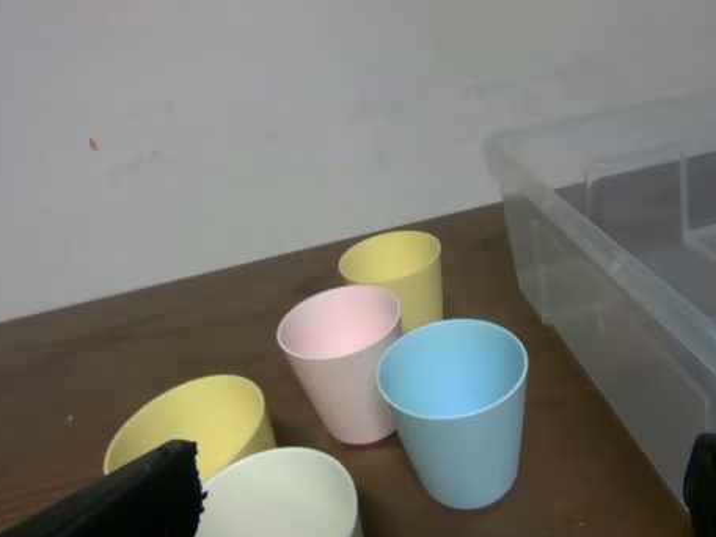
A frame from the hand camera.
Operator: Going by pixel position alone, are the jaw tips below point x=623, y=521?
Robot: no
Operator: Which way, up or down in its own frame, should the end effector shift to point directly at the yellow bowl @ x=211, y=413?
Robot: down
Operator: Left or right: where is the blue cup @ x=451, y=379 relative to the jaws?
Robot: right
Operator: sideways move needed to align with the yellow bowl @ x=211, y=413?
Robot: left 4.8 inches
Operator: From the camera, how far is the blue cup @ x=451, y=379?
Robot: 11.8 inches
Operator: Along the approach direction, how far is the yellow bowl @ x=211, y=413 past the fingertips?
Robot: 5.9 inches
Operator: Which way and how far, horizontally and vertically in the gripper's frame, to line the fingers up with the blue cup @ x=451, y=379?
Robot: right 0.5 inches, down 4.3 inches
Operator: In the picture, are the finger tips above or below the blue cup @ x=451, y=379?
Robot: below
